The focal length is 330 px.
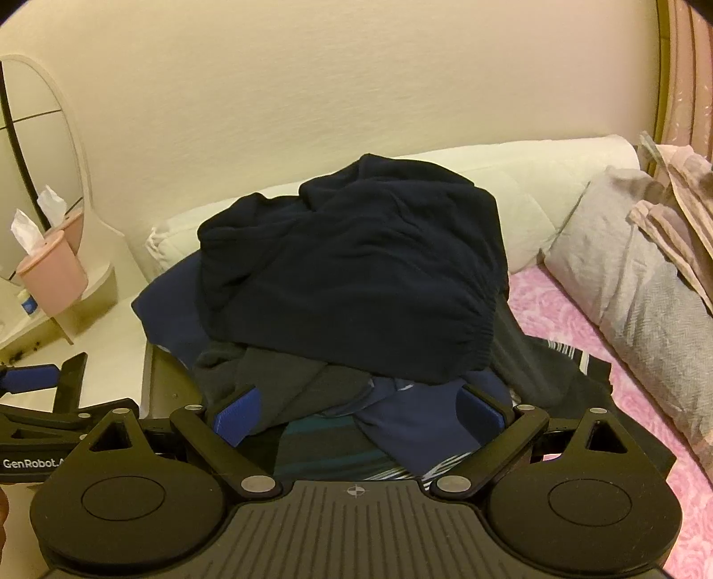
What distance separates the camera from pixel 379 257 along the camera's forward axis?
467 mm

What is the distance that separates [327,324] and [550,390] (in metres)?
0.390

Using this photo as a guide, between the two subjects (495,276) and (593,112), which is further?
(593,112)

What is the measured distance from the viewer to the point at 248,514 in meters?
0.050

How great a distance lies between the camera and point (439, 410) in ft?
1.417

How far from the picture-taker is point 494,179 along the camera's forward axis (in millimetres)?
636

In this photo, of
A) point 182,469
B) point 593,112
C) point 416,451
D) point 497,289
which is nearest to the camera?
point 182,469

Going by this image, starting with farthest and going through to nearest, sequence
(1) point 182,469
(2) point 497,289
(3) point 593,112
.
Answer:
(3) point 593,112, (2) point 497,289, (1) point 182,469

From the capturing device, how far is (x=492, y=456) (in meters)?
0.068

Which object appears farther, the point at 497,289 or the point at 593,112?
the point at 593,112

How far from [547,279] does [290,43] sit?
2.591ft

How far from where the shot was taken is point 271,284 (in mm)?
487

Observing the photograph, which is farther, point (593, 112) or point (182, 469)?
point (593, 112)

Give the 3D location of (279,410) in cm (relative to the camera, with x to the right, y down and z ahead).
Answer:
(-9.7, 13.9, 43.0)

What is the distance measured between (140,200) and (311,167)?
38.1 cm

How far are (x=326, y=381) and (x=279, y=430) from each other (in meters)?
0.108

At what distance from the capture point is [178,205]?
0.624m

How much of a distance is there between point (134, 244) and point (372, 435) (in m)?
0.647

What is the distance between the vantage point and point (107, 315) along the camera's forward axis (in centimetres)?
66.5

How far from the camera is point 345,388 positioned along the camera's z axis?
16.97 inches

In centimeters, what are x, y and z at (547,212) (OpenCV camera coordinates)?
(47.9, -23.2, 68.7)

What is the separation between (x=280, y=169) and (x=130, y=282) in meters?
0.450

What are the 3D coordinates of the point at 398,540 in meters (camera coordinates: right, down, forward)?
(0.008, 0.038, 0.045)
